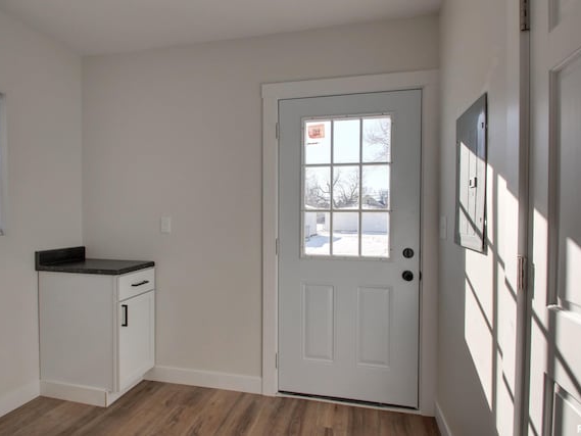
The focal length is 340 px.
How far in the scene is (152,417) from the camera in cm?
213

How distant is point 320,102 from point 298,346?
5.65ft

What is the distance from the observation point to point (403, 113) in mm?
2225

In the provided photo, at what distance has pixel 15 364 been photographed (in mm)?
2196

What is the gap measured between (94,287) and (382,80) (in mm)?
2371

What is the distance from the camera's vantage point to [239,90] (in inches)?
96.9

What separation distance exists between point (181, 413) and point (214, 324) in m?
0.60

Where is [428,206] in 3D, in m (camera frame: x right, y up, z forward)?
(0.89, 0.07, 2.20)

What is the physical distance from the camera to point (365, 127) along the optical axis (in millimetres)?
2276

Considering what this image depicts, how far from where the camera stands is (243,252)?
2464 mm

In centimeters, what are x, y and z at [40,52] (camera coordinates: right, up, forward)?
(-180, 119, 237)

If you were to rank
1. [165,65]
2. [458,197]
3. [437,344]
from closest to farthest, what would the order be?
[458,197], [437,344], [165,65]

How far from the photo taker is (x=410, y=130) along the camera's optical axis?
2.22 m

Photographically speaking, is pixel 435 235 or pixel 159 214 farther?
pixel 159 214

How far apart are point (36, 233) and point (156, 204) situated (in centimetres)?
83

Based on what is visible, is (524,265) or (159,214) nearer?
(524,265)

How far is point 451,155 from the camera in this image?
1.91m

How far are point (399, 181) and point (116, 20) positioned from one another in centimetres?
218

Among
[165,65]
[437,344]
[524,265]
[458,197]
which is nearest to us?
[524,265]

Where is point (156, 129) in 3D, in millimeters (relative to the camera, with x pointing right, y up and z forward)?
(-1049, 696, 2612)

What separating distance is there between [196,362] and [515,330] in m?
2.18

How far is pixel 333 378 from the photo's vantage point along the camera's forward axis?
7.66 ft

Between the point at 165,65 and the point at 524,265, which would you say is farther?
the point at 165,65
